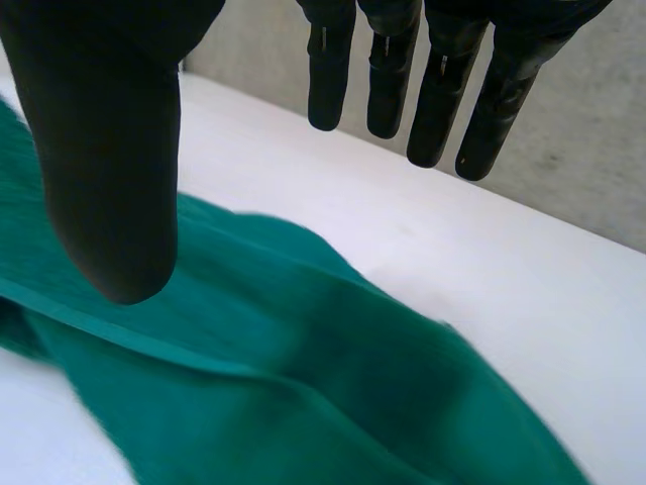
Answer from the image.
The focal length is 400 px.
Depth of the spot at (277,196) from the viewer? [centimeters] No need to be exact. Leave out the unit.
49
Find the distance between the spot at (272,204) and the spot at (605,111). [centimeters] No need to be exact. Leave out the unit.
44
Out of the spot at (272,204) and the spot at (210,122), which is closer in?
spot at (272,204)
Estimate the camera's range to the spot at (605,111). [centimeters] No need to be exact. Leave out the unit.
51
